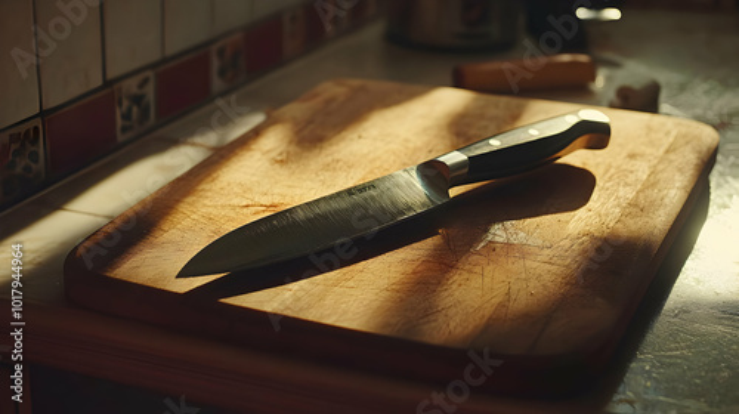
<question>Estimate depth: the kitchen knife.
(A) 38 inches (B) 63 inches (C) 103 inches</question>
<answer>(A) 38 inches</answer>
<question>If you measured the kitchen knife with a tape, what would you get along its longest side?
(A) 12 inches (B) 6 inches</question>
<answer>(A) 12 inches</answer>
